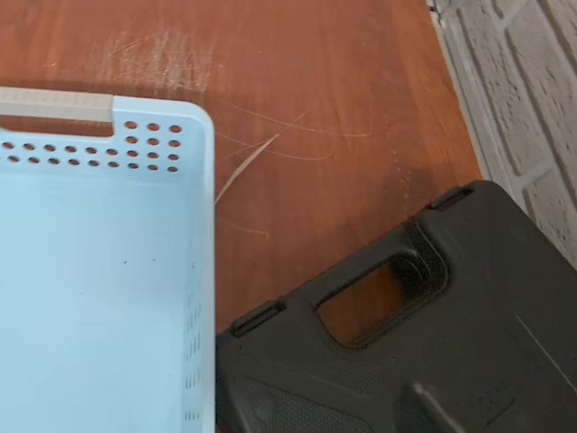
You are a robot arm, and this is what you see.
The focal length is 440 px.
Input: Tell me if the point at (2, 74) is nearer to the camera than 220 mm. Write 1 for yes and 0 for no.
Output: 0
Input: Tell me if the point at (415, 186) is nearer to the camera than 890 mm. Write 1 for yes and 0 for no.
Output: 1
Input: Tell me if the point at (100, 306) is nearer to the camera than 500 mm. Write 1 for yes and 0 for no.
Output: 1
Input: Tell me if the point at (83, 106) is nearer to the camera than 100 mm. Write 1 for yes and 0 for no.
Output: 0
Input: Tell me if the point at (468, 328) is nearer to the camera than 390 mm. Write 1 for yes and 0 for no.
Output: 1
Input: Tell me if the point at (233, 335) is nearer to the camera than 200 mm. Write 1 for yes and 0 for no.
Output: 0
